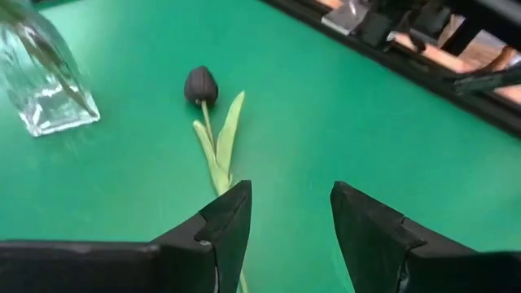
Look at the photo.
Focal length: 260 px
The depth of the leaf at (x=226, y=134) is 244 millimeters.
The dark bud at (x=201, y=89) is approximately 32 millimeters in width.
